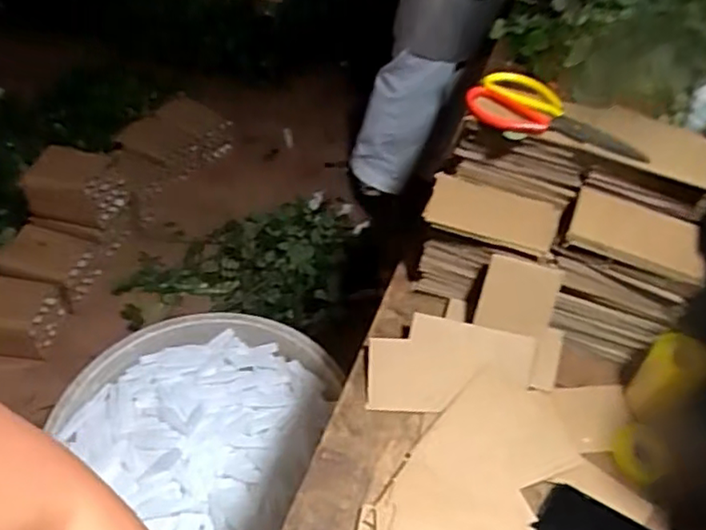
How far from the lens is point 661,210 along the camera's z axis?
70.1 centimetres

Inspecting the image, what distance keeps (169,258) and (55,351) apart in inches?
15.82

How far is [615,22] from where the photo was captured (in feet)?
3.60

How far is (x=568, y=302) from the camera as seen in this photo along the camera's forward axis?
0.72 meters

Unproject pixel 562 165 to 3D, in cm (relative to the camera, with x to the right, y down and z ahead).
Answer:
(23.2, -11.0, 70.9)

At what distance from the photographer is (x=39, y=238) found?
1778 millimetres

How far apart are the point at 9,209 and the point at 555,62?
4.953 ft

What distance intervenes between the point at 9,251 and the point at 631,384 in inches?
64.21

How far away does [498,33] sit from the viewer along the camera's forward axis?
48.85 inches

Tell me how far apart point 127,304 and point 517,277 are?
4.345 feet

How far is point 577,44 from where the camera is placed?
111.1cm

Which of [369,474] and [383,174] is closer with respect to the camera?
[369,474]

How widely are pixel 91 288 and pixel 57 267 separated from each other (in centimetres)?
11.0

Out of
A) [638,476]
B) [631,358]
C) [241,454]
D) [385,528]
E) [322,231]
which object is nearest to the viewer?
[385,528]

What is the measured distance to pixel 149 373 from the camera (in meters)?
1.23

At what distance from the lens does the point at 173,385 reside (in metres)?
1.21

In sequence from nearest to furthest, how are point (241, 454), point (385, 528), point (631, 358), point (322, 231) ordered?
1. point (385, 528)
2. point (631, 358)
3. point (241, 454)
4. point (322, 231)

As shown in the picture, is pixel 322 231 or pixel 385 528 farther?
pixel 322 231

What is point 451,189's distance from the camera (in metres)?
0.77

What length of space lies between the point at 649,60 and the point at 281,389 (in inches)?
34.40

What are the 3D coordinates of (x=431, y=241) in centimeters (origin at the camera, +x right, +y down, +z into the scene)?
(9.2, -2.7, 74.4)

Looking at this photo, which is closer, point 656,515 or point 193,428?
point 656,515

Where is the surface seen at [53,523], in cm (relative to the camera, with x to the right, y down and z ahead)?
(-15.3, 13.2, 32.7)
